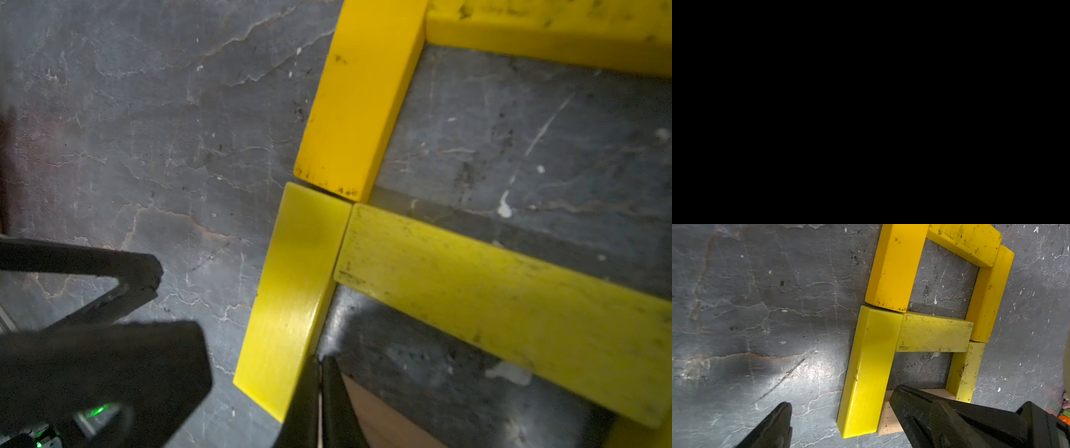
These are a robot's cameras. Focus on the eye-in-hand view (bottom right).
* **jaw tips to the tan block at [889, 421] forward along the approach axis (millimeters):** 33
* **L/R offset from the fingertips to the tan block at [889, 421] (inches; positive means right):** 1
